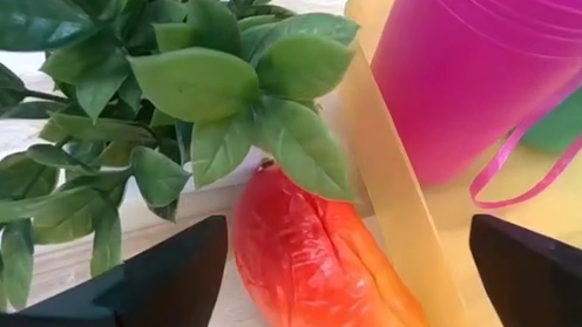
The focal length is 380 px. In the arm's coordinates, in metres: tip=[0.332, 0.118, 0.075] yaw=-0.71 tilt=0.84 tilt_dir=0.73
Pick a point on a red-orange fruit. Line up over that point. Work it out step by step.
Red-orange fruit: at (324, 284)
Spot straight below the gripper: (336, 256)
Error right in the image ≈ -0.004 m
Error up in the image ≈ -0.010 m
Image right, in the arm's axes = (cos(yaw), sin(yaw)) = (cos(-0.71), sin(-0.71)) = (0.758, -0.652)
Image up, in the arm's axes = (-sin(yaw), cos(yaw)) = (0.652, 0.758)
Move = error right × image right + error up × image up = -0.004 × (0.758, -0.652) + (-0.010) × (0.652, 0.758) = (-0.010, -0.005) m
Goal = tip + move = (0.332, 0.118) + (-0.010, -0.005) = (0.322, 0.113) m
Length of the move = √((-0.010)² + (-0.005)²) = 0.011 m
Lined up already (within 0.02 m)? 0.011 < 0.02, so yes
